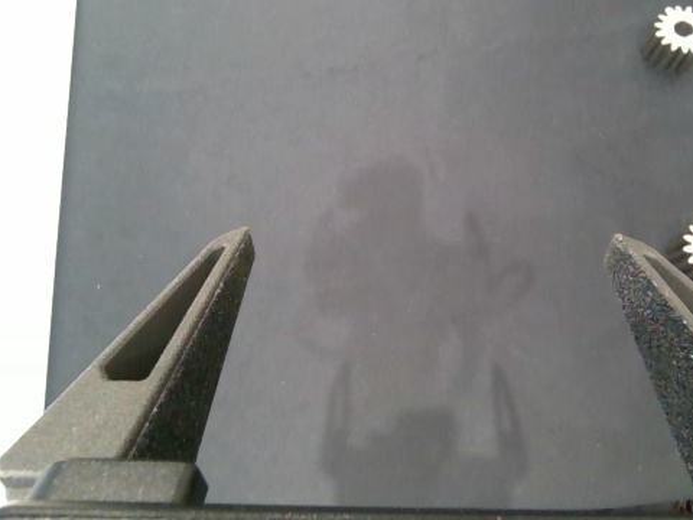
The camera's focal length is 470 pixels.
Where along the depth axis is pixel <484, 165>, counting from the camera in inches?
13.6in
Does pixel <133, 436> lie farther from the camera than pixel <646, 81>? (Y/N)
N
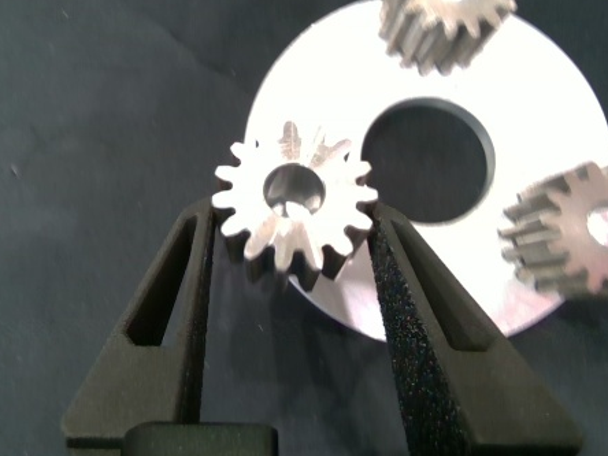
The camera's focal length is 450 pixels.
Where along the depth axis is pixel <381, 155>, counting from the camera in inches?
7.0in
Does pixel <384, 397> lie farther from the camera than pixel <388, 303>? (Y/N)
Y
